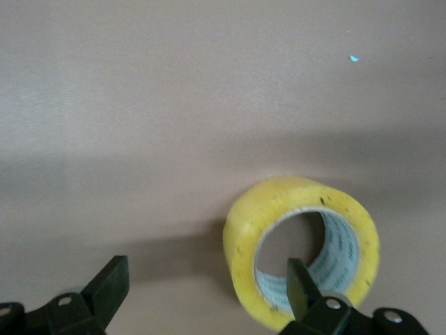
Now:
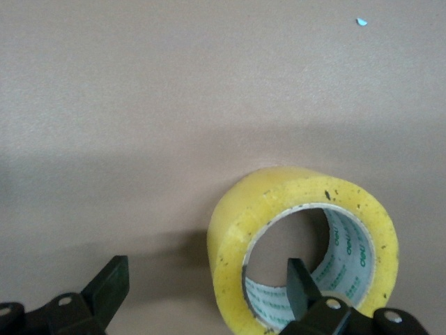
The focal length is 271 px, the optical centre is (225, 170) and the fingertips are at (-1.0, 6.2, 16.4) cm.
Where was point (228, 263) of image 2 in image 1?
[243, 254]
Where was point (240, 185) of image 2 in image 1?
[251, 191]
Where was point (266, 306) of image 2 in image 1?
[271, 291]
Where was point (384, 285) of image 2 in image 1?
[367, 274]
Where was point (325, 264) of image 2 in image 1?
[320, 258]
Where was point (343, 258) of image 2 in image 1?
[336, 253]
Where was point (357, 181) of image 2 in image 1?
[346, 189]
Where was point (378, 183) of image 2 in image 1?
[364, 190]
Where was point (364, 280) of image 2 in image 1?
[351, 271]
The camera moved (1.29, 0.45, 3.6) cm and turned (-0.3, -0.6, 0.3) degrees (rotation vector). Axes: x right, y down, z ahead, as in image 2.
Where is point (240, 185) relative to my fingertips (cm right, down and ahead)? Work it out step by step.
In image 1: (251, 191)
Lens distortion: small
Without the rotation = (251, 191) rotated by (0.3, 0.6, -0.3) degrees = (254, 189)
Shift in x = 254 − 240 = 14 px
Pixels from centre = 254 − 225 = 29 px
Depth = (focal length × move right − pixels from centre × move ahead) / shift = (271 × 1.29 − 29 × 3.6) / 14 = (349.59 − 104.4) / 14 = 245.19 / 14 = 17.5 cm
Right of the camera = (x − centre x) × depth / focal length = (240 − 225) × 17.5 / 271 = 1.0 cm
Down from the camera = (y − centre y) × depth / focal length = (185 − 170) × 17.5 / 271 = 1.0 cm
From the fingertips = (right, down, depth) − fingertips = (1.0, 1.0, 17.5) − (-1.0, 6.2, 16.4) = (2.0, -5.2, 1.1) cm
Between the fingers? no
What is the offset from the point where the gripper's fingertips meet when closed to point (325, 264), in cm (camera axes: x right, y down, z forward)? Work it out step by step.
In image 1: (320, 258)
Lens distortion: small
Without the rotation = (320, 258) rotated by (0.3, 0.6, -0.3) degrees = (323, 256)
Shift in y = 256 − 264 = -8 px, too small to triangulate
Depth by eye ≈ 19.3 cm
Right of the camera = (x − centre x) × depth / focal length = (325 − 225) × 19.3 / 271 = 7.1 cm
Down from the camera = (y − centre y) × depth / focal length = (264 − 170) × 19.3 / 271 = 6.7 cm
From the fingertips = (right, down, depth) − fingertips = (7.1, 6.7, 19.3) − (-1.0, 6.2, 16.4) = (8.1, 0.5, 2.9) cm
Between the fingers? no
